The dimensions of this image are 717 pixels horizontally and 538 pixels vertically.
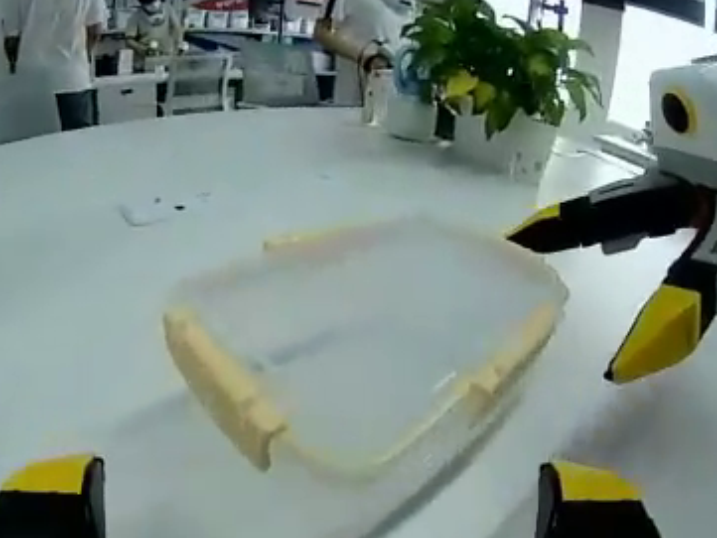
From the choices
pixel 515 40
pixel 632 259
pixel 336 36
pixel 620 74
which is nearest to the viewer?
pixel 632 259

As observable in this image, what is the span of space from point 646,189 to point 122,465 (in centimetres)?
32.4

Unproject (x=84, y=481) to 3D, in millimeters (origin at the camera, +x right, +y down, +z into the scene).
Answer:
(-66, 52, 77)

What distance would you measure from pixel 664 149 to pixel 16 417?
0.397m

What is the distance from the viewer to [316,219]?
418 mm

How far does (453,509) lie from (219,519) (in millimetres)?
99

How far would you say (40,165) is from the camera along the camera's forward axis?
0.505m

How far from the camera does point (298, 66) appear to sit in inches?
93.12

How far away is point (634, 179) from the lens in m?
0.239

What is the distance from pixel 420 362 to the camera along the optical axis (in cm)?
24.7

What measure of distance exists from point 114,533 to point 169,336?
0.284 feet

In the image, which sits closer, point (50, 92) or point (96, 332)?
point (96, 332)

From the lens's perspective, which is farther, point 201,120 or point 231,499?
point 201,120

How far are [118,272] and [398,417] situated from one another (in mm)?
228

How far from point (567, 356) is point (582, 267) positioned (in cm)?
18.6

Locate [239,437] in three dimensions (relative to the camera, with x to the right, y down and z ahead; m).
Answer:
(-0.034, 0.049, 0.113)

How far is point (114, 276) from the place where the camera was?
277 millimetres

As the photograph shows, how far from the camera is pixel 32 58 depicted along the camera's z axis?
1588 mm

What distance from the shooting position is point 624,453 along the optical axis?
0.191 metres

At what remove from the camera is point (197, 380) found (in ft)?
0.415

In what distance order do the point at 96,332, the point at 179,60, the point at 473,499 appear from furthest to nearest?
the point at 179,60 → the point at 96,332 → the point at 473,499

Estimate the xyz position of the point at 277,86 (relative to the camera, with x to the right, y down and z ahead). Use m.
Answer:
(-0.468, -1.083, 2.298)
